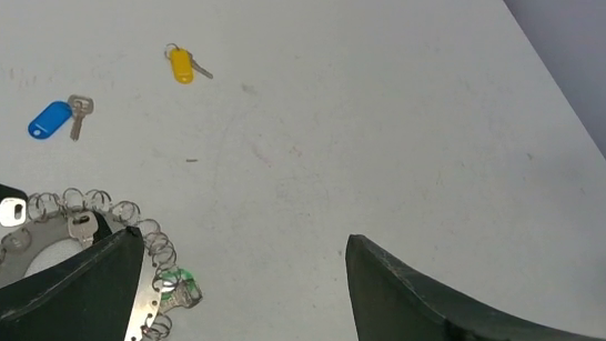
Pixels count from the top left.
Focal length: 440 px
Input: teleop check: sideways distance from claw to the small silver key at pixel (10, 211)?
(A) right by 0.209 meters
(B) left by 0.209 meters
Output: (B) left by 0.209 meters
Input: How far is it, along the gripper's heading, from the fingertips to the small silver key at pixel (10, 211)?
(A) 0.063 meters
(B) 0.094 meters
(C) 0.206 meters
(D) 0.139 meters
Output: (D) 0.139 meters
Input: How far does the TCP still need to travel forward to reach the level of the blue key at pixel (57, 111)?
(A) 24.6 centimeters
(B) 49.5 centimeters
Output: (A) 24.6 centimeters
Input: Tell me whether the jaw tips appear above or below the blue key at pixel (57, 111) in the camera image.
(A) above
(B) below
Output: (B) below
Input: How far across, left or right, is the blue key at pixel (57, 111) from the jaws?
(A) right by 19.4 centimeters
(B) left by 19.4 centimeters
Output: (B) left by 19.4 centimeters
